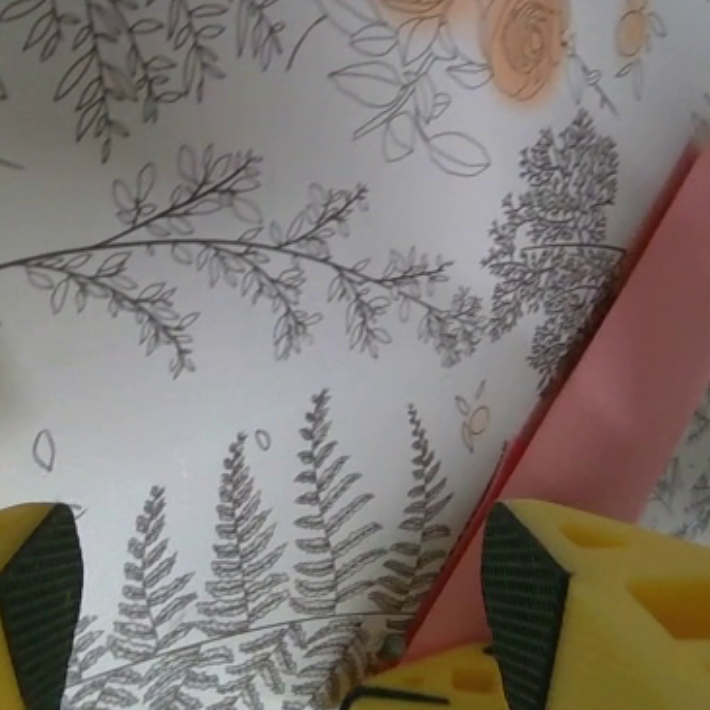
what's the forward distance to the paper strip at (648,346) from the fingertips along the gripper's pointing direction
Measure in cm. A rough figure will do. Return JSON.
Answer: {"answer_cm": 12}
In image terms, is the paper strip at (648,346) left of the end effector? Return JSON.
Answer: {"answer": false}
